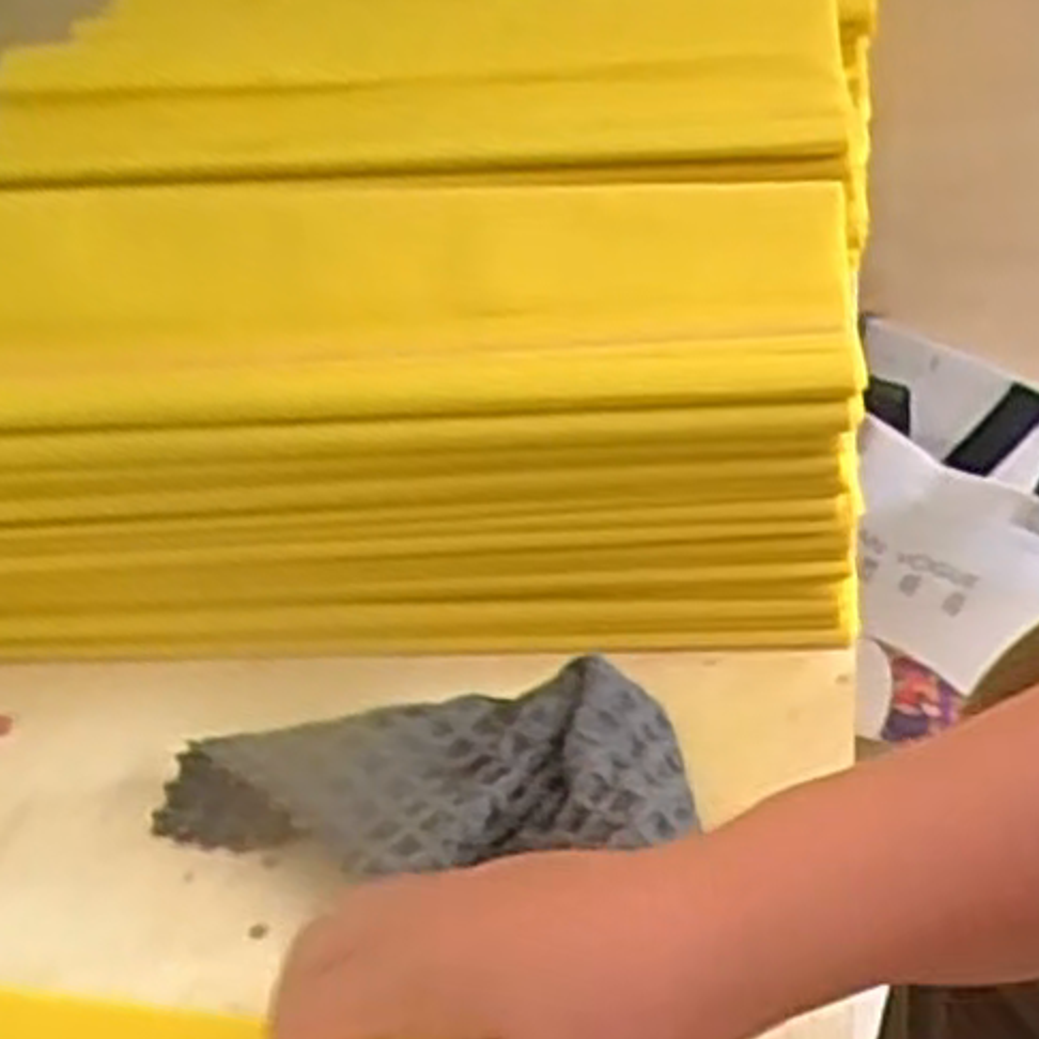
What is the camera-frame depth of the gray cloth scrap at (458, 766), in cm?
48.7
